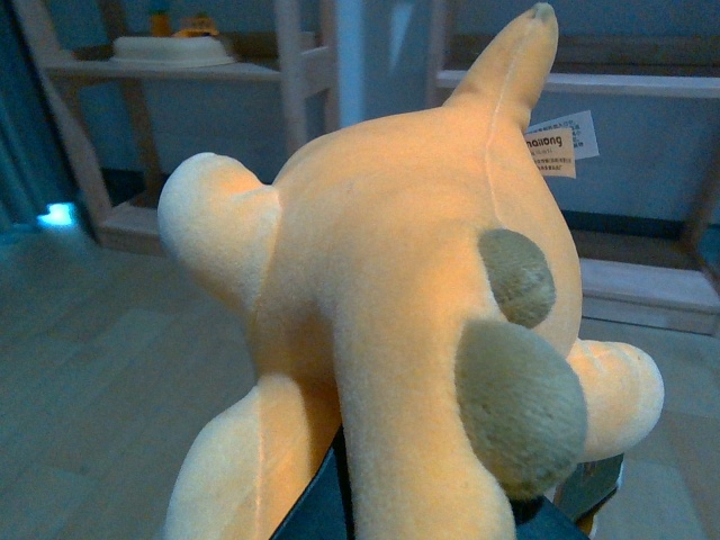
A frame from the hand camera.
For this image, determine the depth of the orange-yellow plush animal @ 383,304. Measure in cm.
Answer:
7.0 centimeters.
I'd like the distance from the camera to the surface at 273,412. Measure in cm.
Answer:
11.0 centimeters.
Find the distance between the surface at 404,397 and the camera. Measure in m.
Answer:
0.062 meters.
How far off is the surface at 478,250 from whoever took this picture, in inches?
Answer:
2.7 inches.
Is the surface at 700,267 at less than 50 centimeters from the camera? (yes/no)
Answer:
No.
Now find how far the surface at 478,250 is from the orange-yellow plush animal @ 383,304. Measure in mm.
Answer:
17 millimeters.
